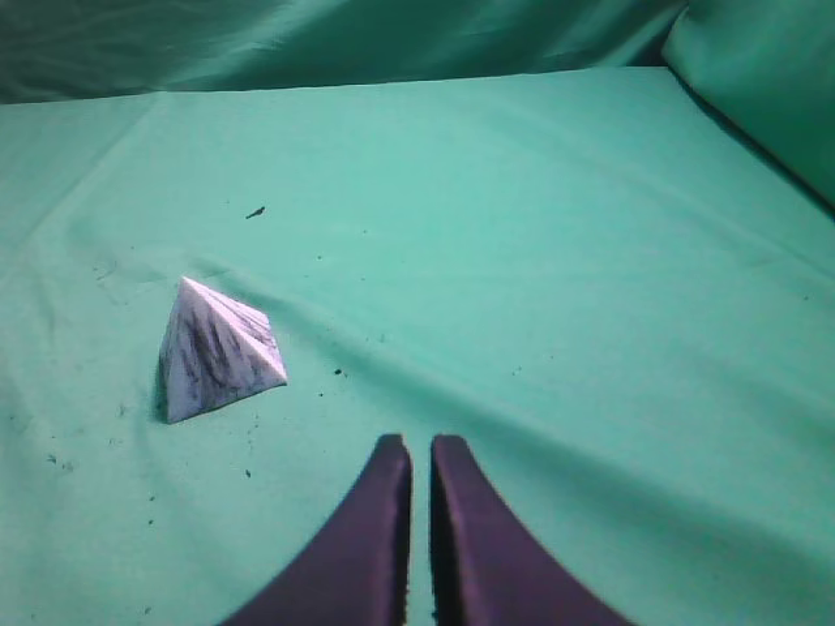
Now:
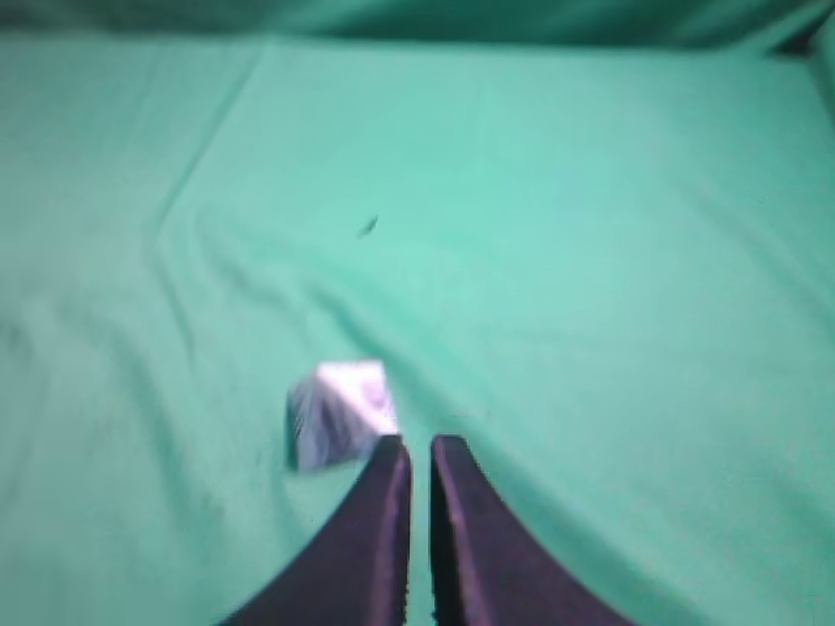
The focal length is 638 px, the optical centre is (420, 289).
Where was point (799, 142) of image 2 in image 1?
[667, 114]
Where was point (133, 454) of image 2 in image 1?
out of view
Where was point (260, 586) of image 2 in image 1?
[109, 539]
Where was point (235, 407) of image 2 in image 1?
[96, 372]
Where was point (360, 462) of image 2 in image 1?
[243, 401]
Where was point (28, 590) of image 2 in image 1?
out of view
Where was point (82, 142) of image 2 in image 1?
out of view
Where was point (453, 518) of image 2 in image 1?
on the gripper
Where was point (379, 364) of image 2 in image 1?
[267, 316]
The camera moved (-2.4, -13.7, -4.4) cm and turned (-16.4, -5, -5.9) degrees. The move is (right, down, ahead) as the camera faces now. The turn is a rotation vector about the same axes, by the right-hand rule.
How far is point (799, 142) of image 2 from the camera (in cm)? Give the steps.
Same point in image 1: (667, 114)
Lens distortion: small
With the camera's turn undone = (667, 114) rotated by (16.4, 5, 5.9) degrees = (802, -83)
Parallax in y = -83 - 142 = -225 px
Pixels from centre = -83 - 289 = -372 px
Depth = (focal length × move down - pixels from centre × move ahead) / parallax = (638 × (-13.7) - (-372) × (-4.4)) / (-225) = (-8740.6 - 1636.8) / (-225) = -10377.4 / (-225) = 46.1 cm
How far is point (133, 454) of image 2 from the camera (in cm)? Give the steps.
Same point in image 1: out of view, so can't triangulate
Depth by eye ≈ 36.1 cm
